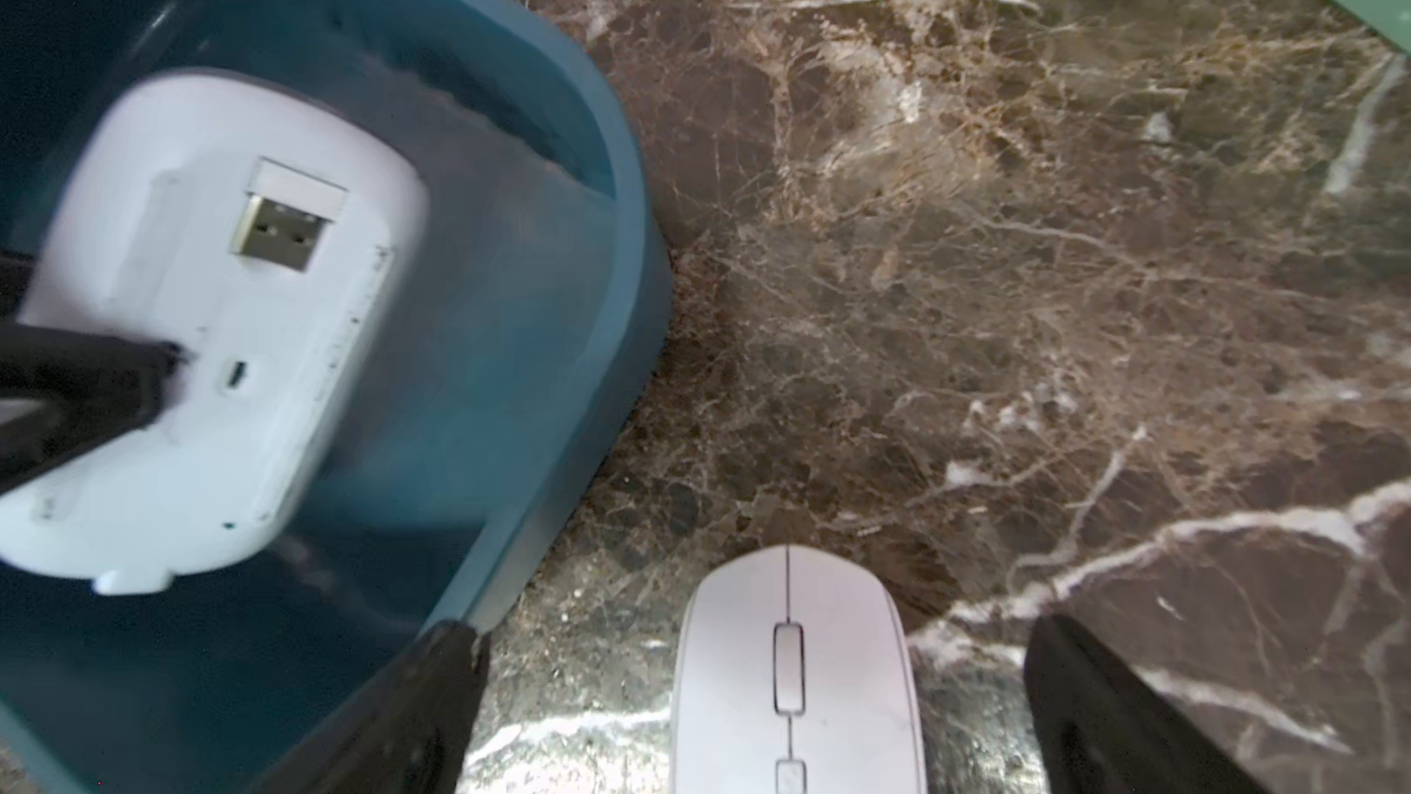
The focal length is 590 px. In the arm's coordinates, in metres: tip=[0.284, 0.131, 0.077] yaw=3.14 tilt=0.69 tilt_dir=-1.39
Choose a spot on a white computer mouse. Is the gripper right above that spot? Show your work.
White computer mouse: pixel (794, 713)
Spot straight below the gripper: (778, 591)
Error right in the image ≈ 0.004 m
Error up in the image ≈ -0.023 m
Image right, in the arm's axes = (cos(yaw), sin(yaw)) = (cos(3.14), sin(3.14)) = (-1.000, 0.002)
Image up, in the arm's axes = (-sin(yaw), cos(yaw)) = (-0.002, -1.000)
Move = error right × image right + error up × image up = 0.004 × (-1.000, 0.002) + (-0.023) × (-0.002, -1.000) = (-0.004, 0.023) m
Target = tip + move = (0.284, 0.131) + (-0.004, 0.023) = (0.280, 0.154) m
Distance to move = √((-0.004)² + 0.023²) = 0.023 m
Lined up (within 0.02 m)? 0.023 ≥ 0.02, so no
